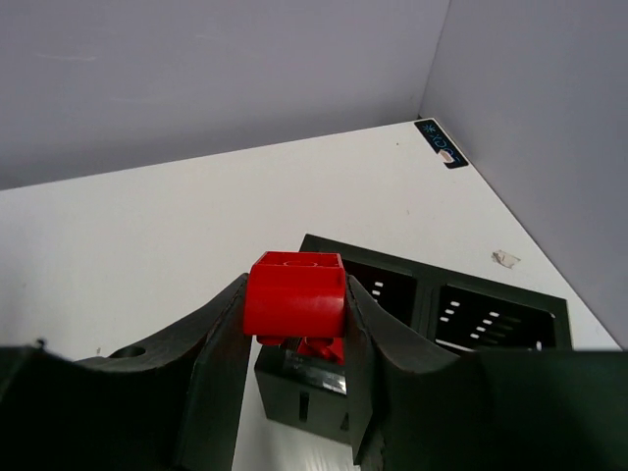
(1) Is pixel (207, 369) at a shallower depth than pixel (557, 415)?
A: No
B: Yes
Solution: A
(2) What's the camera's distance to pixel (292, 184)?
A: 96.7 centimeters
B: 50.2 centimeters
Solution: B
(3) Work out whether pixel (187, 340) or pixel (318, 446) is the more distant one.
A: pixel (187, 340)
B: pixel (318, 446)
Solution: B
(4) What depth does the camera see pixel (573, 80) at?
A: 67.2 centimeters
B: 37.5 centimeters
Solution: B
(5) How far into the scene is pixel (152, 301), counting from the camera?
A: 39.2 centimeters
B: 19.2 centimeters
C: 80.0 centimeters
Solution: A
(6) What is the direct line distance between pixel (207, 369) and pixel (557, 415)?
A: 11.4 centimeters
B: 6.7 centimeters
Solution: B
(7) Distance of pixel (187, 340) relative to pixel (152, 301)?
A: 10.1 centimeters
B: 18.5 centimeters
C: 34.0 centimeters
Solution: C
